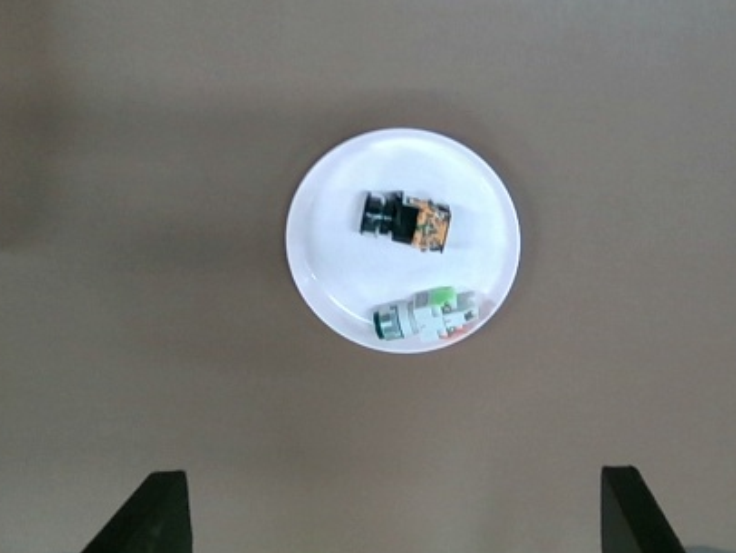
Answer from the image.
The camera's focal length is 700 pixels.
Prompt: How far from the camera would you say the small white plate near x=334, y=267 is, in mm? Roughly is fine.
Response: Around 581 millimeters.

Prompt: Let me know the depth of the spot at pixel x=519, y=102. Answer in mm. Roughly is fine.
Response: Around 522 millimeters.

Prompt: what depth is the spot at pixel x=135, y=193 at
Answer in mm. Roughly is fine.
Response: Around 580 millimeters.

